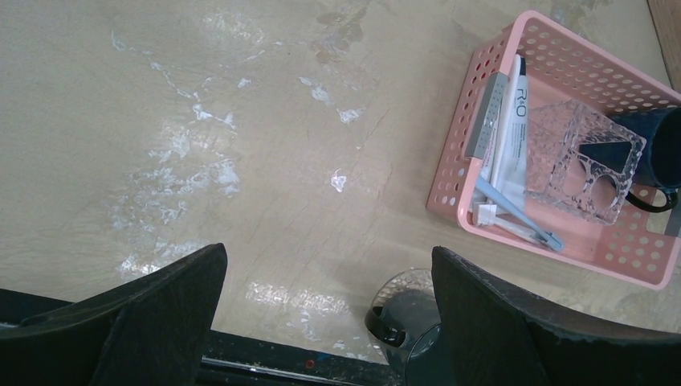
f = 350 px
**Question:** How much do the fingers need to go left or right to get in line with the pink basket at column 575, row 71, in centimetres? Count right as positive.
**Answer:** 26.0

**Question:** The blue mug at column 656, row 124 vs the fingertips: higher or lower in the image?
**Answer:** higher

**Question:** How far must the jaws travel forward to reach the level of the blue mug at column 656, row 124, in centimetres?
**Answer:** 21.6

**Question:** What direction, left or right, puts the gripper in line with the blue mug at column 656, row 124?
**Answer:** right

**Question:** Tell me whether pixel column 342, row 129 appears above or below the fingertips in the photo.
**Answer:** above

